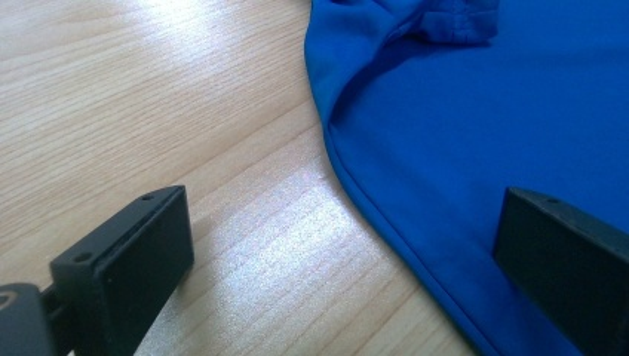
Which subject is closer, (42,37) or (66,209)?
(66,209)

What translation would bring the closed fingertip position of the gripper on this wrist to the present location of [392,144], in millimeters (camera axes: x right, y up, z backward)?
(18, 19, -1)

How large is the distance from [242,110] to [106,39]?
76mm

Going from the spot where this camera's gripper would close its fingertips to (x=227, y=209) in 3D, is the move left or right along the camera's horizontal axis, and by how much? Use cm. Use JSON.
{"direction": "left", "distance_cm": 3.8}

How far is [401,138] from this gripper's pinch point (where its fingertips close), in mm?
31

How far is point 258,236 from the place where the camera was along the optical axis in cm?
10.1

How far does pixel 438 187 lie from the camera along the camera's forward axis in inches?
4.25

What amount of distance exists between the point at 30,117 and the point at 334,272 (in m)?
0.127

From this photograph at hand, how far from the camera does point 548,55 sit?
136mm

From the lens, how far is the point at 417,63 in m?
0.133

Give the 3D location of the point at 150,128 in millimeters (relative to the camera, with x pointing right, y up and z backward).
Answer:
(-61, 19, -120)

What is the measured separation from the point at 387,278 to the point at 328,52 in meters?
0.077

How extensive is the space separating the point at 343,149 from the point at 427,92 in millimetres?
43

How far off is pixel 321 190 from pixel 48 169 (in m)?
0.095

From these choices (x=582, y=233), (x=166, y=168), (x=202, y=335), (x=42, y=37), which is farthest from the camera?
(x=42, y=37)

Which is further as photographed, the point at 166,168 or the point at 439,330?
the point at 166,168

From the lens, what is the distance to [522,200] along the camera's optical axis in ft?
0.245

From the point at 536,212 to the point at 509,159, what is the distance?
0.035 m

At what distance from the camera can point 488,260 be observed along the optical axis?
92mm

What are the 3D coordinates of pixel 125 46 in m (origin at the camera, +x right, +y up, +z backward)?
(-0.083, 0.058, -0.140)

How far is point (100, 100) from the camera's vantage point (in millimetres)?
126

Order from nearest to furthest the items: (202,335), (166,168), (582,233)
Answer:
(582,233) → (202,335) → (166,168)

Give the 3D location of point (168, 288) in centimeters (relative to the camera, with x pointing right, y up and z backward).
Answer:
(-3.4, -2.6, -7.5)

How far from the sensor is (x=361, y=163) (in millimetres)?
112

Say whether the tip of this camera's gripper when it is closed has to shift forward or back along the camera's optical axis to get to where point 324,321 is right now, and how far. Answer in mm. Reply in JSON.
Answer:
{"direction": "back", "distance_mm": 24}

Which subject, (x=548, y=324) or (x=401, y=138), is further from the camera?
(x=401, y=138)

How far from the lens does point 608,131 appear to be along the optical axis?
0.376 ft
